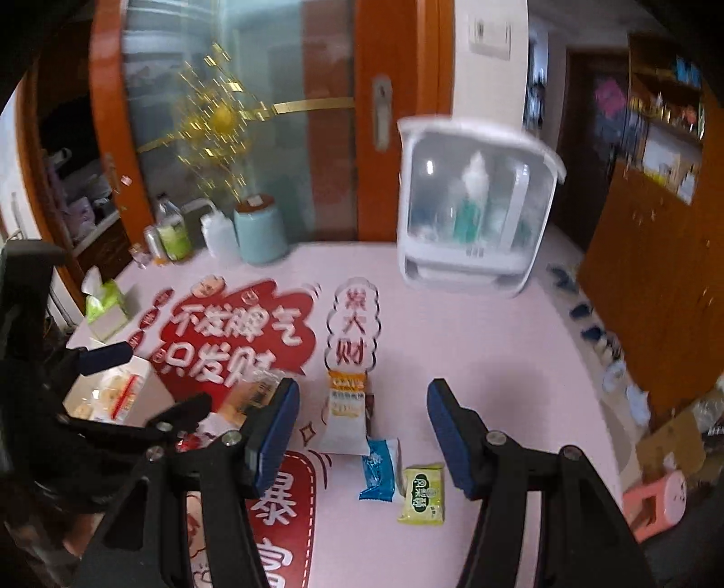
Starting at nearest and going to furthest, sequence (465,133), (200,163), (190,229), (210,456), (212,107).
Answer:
(210,456) < (465,133) < (212,107) < (200,163) < (190,229)

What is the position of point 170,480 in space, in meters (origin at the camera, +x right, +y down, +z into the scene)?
(-0.057, 0.051, 0.056)

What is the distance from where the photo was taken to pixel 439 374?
13.23 inches

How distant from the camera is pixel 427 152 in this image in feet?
1.038

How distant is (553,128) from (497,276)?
252.9 cm

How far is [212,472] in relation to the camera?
0.194 feet

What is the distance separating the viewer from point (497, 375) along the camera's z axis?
1.078 feet

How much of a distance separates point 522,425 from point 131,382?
0.517 metres

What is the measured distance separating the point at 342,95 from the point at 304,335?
1.384 ft

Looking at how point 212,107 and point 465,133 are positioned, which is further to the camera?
point 212,107

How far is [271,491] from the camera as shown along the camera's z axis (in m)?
0.231

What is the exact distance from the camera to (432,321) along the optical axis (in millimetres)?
402

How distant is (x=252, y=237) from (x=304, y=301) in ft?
0.546

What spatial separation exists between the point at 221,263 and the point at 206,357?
23.9cm

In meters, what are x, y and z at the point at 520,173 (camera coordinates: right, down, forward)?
(0.213, -0.187, 0.298)

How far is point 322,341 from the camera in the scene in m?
0.380

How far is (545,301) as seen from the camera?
429mm

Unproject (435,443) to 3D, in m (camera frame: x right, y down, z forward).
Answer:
(0.080, 0.145, 0.271)

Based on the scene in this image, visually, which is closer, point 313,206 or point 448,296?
point 448,296

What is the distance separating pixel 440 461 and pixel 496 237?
1.027ft

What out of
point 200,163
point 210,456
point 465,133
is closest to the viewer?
point 210,456

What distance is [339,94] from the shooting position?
38.3 centimetres
